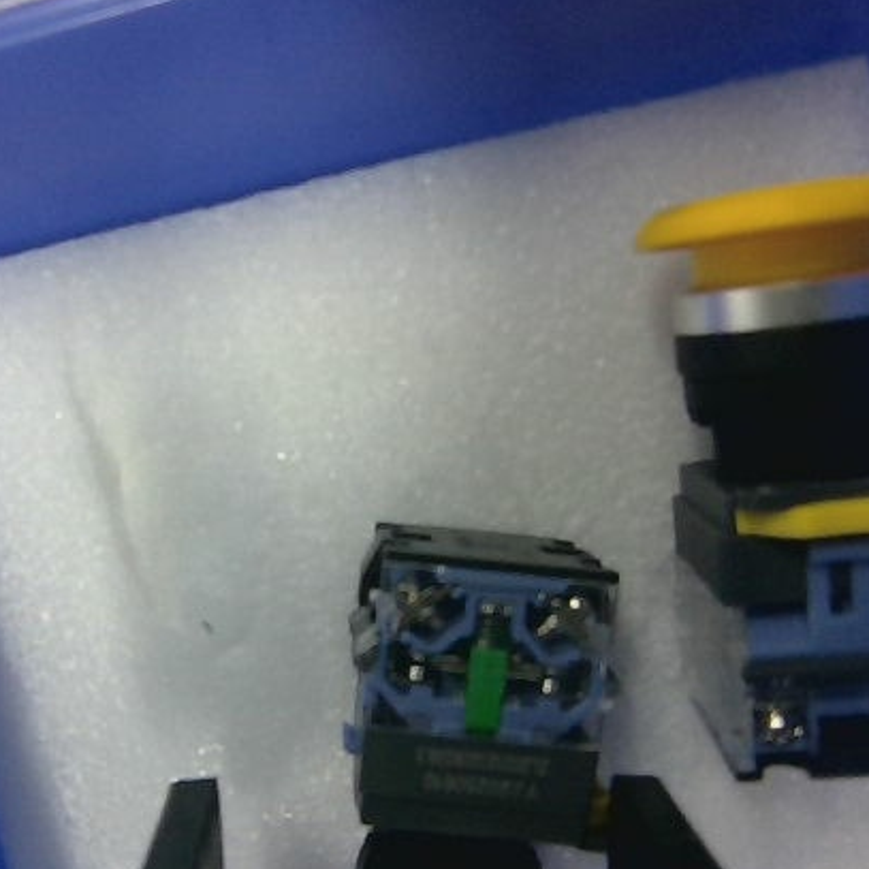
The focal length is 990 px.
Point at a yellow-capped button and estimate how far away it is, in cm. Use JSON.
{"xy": [806, 229], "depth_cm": 12.5}
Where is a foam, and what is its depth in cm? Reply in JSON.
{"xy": [150, 428], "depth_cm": 16.8}
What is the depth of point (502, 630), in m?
0.14
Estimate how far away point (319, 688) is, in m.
0.17
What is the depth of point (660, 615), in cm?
16.4
